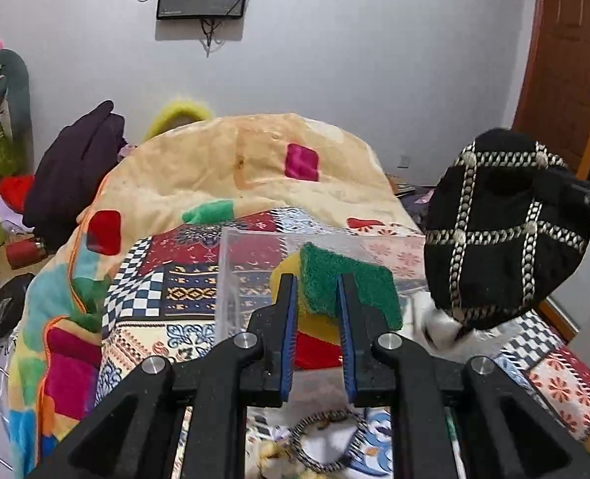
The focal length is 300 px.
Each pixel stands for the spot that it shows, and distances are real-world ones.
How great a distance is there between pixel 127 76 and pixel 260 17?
0.688 m

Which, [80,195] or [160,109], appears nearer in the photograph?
[80,195]

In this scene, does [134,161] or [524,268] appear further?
[134,161]

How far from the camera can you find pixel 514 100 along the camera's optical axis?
160.0 centimetres

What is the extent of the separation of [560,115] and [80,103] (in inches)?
109.39

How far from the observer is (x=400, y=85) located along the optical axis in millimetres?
1461

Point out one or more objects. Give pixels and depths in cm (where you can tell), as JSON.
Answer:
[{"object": "green-and-yellow scouring sponge", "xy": [372, 287], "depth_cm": 14.6}, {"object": "braided hair band", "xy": [324, 440]}, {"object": "clear plastic box", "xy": [240, 278]}, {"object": "rolled beige quilt", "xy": [245, 165], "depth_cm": 65.3}, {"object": "hat", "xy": [502, 229], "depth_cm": 14.3}, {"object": "patchwork bedspread", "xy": [171, 288], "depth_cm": 32.1}]

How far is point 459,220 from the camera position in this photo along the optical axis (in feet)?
0.528

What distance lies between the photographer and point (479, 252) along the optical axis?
0.151m

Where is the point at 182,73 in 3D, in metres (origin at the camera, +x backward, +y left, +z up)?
(-1.196, 0.545, 0.759)

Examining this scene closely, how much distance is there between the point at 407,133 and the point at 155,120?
4.639ft

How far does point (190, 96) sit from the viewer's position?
1.275 m

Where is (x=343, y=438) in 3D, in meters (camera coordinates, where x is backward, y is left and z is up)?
(-0.200, -0.034, -0.159)

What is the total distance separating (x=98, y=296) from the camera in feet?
1.372

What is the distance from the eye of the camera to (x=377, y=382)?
0.230 feet

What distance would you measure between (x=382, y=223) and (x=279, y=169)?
0.258m

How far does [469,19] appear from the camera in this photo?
4.091ft

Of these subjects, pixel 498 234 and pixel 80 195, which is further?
pixel 80 195
